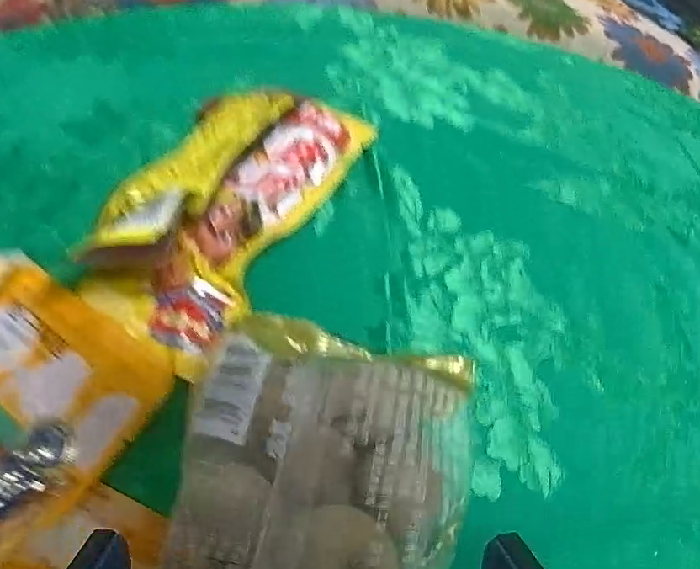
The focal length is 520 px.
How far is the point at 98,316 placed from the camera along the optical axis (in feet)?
0.485

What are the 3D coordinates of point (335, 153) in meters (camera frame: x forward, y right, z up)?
(0.212, -0.005, 0.055)

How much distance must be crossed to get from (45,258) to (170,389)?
8.0cm

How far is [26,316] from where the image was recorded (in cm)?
14.6

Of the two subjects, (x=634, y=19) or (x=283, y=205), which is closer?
(x=283, y=205)

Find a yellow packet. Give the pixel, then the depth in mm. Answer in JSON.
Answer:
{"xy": [241, 211], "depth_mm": 177}

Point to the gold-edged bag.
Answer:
(309, 565)

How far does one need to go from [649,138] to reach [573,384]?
0.723 ft

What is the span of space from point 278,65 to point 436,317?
175mm

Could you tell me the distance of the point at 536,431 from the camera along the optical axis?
0.510ft

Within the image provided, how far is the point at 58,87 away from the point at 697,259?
0.353m

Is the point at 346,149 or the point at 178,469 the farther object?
the point at 346,149

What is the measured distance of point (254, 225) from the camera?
0.178 m

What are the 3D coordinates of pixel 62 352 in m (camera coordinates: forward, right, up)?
(0.140, -0.087, -0.017)

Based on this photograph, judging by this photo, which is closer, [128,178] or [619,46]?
[128,178]

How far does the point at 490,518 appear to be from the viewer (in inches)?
5.34

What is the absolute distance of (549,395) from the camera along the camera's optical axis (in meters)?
0.164

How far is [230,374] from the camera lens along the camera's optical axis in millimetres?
101

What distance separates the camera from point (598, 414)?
0.163 meters
